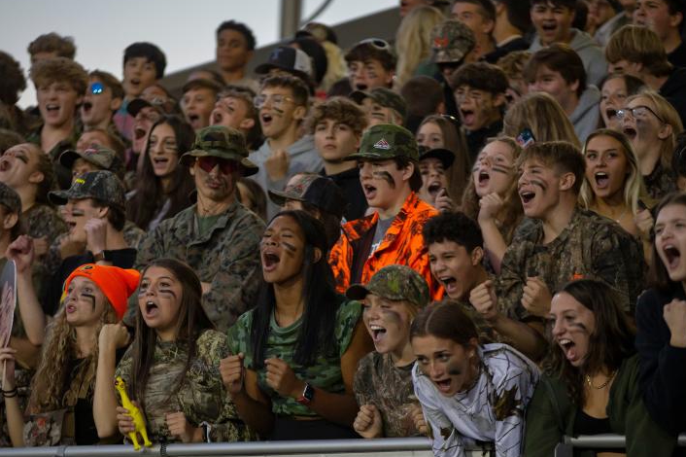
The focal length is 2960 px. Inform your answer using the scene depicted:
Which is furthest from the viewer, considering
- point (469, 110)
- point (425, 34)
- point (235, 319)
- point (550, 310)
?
point (425, 34)

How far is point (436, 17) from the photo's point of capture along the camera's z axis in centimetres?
2561

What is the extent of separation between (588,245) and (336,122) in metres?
5.38

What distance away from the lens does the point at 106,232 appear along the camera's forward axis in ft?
61.1

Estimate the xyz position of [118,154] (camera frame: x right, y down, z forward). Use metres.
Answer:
(-1.68, -0.55, 22.09)

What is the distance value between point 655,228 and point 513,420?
3.33 ft

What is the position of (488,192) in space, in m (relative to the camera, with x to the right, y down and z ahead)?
(0.83, -0.21, 16.94)

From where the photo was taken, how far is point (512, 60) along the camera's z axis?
883 inches

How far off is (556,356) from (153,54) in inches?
549

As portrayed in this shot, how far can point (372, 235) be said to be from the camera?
16833 mm

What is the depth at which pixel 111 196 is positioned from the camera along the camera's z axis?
18666 millimetres

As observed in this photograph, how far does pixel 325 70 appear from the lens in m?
27.6

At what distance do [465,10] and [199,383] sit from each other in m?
9.78

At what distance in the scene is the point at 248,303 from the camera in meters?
16.8

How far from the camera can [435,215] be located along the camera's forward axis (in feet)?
50.1

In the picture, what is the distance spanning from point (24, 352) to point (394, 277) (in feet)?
9.54

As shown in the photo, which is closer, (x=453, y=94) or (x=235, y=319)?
(x=235, y=319)

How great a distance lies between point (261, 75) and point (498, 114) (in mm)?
7420

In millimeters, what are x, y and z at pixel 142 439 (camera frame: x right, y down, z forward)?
(-999, 1048, 14749)

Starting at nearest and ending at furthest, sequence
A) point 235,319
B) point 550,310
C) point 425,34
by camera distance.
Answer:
point 550,310 < point 235,319 < point 425,34

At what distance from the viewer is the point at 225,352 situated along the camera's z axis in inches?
600

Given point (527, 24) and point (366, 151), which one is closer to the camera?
point (366, 151)

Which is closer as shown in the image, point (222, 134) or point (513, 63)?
point (222, 134)
